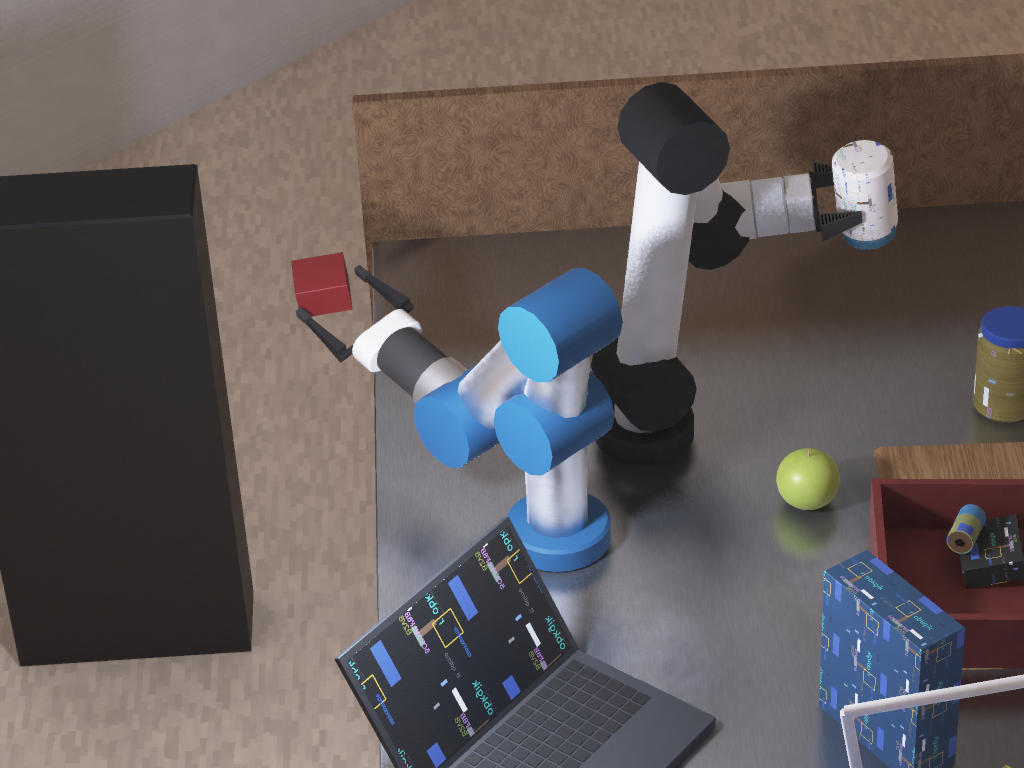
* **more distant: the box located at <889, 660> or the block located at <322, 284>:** block
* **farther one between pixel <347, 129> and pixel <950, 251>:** pixel <347, 129>
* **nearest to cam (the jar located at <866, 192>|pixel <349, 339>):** jar located at <866, 192>
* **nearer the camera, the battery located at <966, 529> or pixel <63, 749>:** battery located at <966, 529>
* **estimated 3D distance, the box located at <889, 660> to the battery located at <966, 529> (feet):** 1.1
